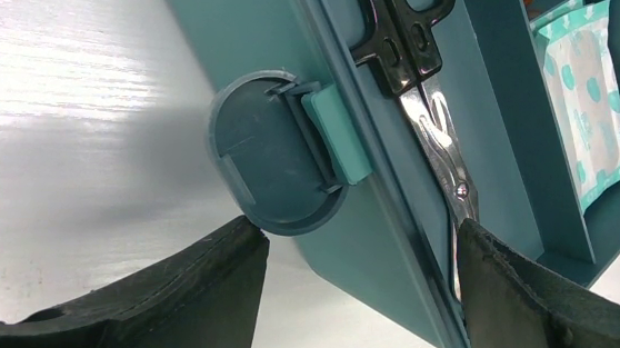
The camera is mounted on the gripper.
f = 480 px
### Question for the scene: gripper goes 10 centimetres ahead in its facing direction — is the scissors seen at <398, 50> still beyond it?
nope

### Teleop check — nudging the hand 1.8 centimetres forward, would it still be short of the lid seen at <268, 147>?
nope

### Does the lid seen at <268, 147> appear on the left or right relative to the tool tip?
left

